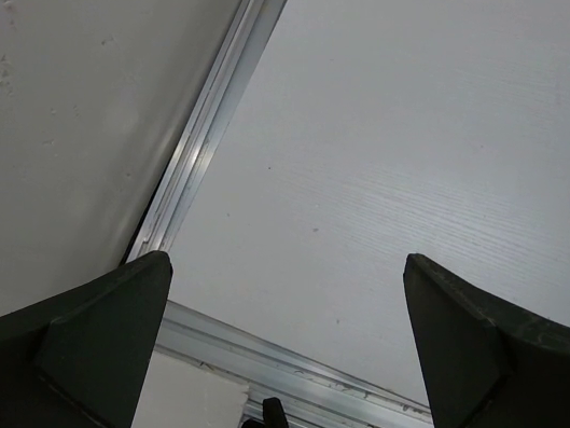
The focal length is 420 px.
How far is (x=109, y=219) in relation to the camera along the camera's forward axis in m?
0.515

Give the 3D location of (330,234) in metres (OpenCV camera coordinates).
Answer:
(0.052, 0.023, 0.484)

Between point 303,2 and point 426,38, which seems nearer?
point 426,38

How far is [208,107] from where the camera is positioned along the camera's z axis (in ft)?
1.908

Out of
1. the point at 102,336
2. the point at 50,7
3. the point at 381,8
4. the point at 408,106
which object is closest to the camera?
the point at 102,336

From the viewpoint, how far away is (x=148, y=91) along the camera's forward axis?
50.7cm

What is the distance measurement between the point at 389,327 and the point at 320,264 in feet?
0.327

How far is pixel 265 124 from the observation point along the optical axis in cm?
54.1

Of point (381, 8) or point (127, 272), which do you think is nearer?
point (127, 272)

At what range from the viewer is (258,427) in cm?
42.9

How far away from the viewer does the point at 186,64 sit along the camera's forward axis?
570mm

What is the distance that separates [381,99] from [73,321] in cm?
49.4

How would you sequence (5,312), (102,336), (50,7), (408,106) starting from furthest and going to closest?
(408,106) → (5,312) → (50,7) → (102,336)

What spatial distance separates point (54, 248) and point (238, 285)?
19.4 centimetres

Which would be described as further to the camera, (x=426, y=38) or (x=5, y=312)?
(x=426, y=38)

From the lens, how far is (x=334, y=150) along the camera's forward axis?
51.5 cm

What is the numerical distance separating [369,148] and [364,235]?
109 mm

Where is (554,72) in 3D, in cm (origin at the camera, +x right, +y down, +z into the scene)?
(33.0, -17.3, 50.1)

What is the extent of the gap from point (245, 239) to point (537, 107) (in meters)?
0.382

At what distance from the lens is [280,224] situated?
1.630 feet

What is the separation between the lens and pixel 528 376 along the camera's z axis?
0.214 feet

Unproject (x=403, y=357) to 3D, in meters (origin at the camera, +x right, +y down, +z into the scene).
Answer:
(0.122, 0.148, 0.431)

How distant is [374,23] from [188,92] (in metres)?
0.271
